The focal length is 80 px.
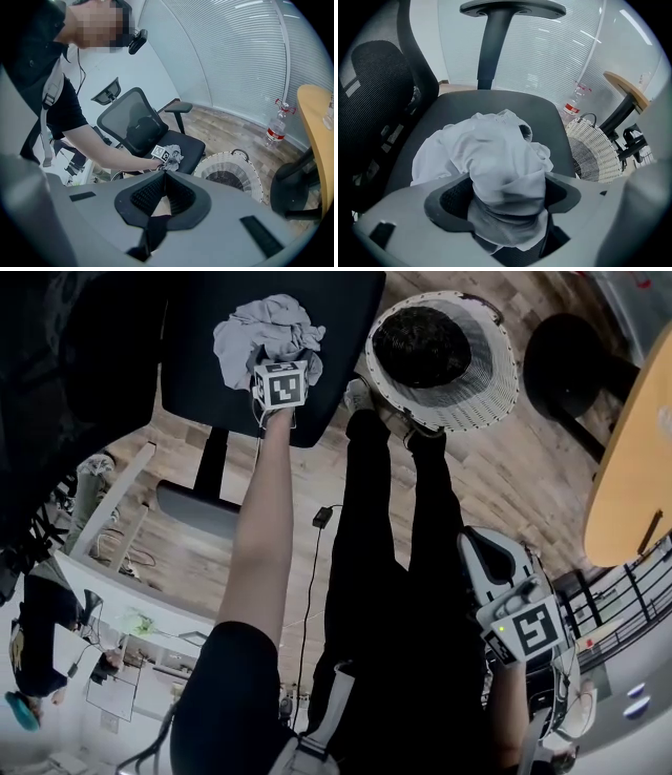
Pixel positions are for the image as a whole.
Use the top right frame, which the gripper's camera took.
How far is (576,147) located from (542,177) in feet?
1.809

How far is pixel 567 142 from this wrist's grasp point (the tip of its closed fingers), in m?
0.155

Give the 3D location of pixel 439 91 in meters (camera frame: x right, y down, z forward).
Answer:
(-1.268, -0.842, 1.170)

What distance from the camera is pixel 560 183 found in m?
0.063

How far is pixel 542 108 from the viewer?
20.5cm

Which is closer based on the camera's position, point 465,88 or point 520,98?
point 520,98

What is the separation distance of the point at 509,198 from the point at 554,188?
0.050 metres

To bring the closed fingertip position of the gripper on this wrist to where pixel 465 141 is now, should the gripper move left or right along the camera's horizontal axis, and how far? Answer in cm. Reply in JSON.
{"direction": "left", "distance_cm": 6.0}

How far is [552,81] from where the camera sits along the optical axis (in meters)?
0.808

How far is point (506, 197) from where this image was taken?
7.1cm

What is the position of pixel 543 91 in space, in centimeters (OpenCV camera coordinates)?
(53.1, -60.3, 96.2)

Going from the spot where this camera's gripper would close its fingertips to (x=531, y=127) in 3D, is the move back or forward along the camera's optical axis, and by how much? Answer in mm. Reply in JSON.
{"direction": "forward", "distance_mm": 60}

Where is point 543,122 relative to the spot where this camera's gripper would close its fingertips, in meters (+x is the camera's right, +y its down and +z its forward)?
(0.085, -0.083, 0.071)

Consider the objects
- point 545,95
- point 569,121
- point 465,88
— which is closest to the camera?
point 569,121

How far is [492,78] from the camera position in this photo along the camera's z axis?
225mm

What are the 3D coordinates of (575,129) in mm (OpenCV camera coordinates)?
(388, -26, 346)

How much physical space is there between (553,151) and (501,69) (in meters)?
1.235

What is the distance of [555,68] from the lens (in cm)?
67.3

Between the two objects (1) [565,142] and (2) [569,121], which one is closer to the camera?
(1) [565,142]

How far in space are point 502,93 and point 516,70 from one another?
991 millimetres

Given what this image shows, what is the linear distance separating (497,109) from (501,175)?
0.157m

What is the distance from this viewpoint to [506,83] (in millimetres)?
1068

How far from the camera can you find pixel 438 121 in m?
0.175

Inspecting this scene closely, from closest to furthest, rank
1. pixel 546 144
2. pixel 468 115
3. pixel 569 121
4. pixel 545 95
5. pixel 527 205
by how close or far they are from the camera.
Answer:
1. pixel 527 205
2. pixel 546 144
3. pixel 468 115
4. pixel 569 121
5. pixel 545 95

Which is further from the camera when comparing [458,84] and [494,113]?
[458,84]

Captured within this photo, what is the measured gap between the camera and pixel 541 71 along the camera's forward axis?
30.48 inches
